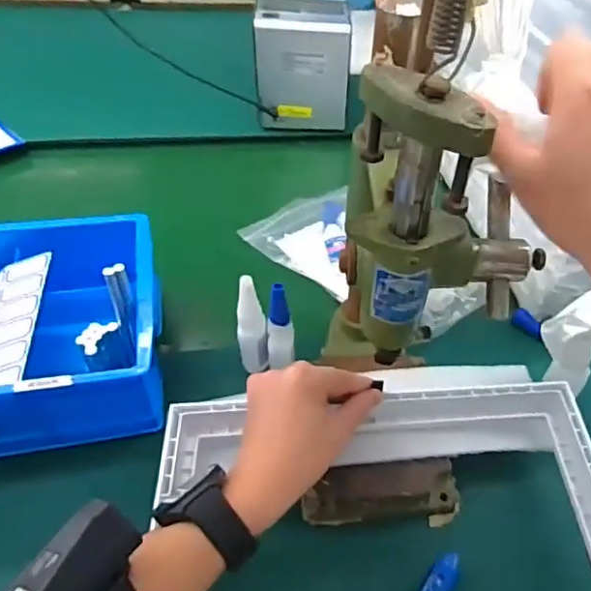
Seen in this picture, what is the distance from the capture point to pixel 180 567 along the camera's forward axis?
328 millimetres

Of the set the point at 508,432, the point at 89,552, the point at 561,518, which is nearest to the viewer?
the point at 89,552

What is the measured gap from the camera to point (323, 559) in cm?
45.6

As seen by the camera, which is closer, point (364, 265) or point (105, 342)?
point (364, 265)

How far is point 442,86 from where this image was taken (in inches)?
10.54

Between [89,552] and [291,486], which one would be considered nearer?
[89,552]

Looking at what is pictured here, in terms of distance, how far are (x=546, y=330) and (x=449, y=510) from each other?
0.17m

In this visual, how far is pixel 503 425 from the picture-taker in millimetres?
479

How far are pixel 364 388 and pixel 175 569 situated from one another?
18.4 centimetres

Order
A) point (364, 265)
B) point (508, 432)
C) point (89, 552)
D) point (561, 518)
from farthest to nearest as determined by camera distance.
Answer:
point (508, 432), point (561, 518), point (364, 265), point (89, 552)

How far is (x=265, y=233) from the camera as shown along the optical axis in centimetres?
68.0

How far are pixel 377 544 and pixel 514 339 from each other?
0.26m

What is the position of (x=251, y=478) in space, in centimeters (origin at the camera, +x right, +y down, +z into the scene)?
(-2.6, 11.9, 37.1)

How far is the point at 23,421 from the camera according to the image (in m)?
0.48

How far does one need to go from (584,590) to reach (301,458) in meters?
0.24

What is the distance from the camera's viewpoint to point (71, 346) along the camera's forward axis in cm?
50.7

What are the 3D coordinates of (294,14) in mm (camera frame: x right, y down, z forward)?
(6, -350, 755)

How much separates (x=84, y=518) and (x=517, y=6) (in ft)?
1.28

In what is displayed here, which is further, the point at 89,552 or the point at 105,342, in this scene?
the point at 105,342

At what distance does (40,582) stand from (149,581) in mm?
55

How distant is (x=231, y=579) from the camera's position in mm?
437

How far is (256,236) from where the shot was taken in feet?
2.22

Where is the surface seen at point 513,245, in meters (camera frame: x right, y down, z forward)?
(0.150, -0.034, 0.378)
